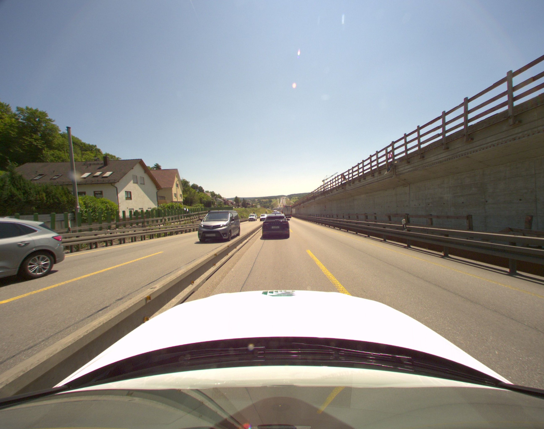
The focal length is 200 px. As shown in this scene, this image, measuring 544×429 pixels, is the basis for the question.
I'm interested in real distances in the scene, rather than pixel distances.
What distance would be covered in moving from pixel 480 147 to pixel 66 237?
1497 cm

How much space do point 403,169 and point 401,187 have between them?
238cm

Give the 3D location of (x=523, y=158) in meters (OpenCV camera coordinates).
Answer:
(9.18, -2.01, 7.53)

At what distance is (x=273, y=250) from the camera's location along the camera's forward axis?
339 inches

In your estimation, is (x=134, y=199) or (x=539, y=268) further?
(x=134, y=199)

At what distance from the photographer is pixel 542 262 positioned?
4.32 metres

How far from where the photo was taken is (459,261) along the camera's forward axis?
6.15 meters

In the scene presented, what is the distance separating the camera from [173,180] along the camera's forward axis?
52.2 metres

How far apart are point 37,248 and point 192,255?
406cm

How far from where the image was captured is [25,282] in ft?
16.7

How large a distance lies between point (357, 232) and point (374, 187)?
4.50 metres

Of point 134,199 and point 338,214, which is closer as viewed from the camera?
point 338,214

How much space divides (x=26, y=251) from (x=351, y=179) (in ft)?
74.8

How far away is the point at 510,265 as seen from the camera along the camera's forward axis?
230 inches

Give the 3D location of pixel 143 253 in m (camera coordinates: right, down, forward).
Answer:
(-5.72, 1.73, 8.77)

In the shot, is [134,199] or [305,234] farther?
[134,199]

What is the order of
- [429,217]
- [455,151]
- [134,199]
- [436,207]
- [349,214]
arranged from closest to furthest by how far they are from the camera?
[455,151] → [429,217] → [436,207] → [349,214] → [134,199]

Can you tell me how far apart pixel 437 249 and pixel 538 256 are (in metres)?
4.37

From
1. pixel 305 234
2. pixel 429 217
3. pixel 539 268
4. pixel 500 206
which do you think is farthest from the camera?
pixel 305 234

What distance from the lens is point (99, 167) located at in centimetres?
3245

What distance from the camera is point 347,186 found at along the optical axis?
23.1 metres

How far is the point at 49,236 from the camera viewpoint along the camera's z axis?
18.8 ft

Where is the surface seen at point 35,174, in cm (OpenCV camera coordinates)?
(-3600, -572, 3055)
